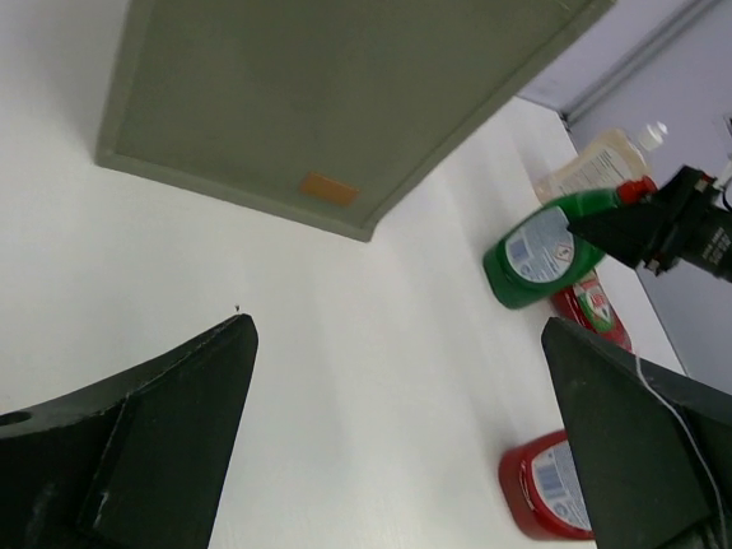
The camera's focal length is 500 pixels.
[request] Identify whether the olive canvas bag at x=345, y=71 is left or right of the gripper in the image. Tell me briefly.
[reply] The olive canvas bag at x=345, y=71 is positioned to the gripper's left.
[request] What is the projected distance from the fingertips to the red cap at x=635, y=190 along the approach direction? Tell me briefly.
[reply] The approach depth from the fingertips to the red cap at x=635, y=190 is about 26.5 centimetres.
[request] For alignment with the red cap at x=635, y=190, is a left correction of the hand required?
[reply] No.
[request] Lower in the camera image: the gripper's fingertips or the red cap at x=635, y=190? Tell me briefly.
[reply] The gripper's fingertips are lower in the camera image.
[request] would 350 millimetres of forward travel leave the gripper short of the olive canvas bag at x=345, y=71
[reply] No.
